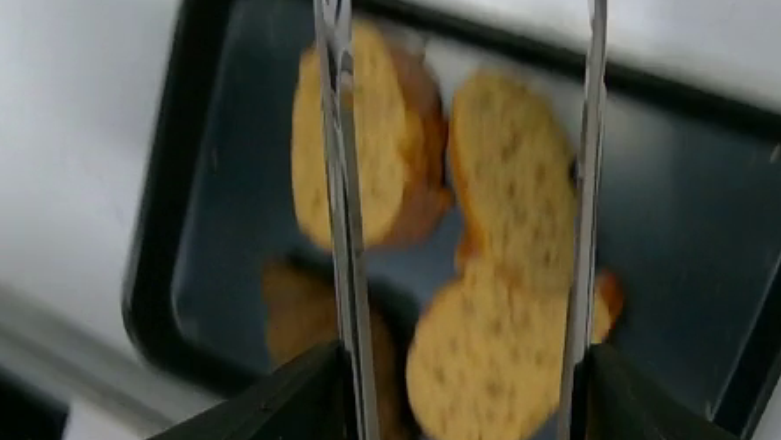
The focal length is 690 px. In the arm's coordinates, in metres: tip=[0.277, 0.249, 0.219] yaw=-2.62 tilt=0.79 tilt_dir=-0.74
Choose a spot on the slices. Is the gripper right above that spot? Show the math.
Slices: at (514, 187)
Spot straight below the gripper: (602, 257)
Offset right in the image ≈ -0.033 m
Offset up in the image ≈ 0.034 m
Image right, in the arm's axes = (cos(yaw), sin(yaw)) = (cos(-2.62), sin(-2.62)) = (-0.867, -0.498)
Image up, in the arm's axes = (-sin(yaw), cos(yaw)) = (0.498, -0.867)
Move = offset right × image right + offset up × image up = -0.033 × (-0.867, -0.498) + 0.034 × (0.498, -0.867) = (0.046, -0.013) m
New position = tip + move = (0.277, 0.249) + (0.046, -0.013) = (0.323, 0.236) m
Length of the move = √(0.046² + (-0.013)²) = 0.048 m
Lined up (within 0.02 m)? 0.048 ≥ 0.02, so no
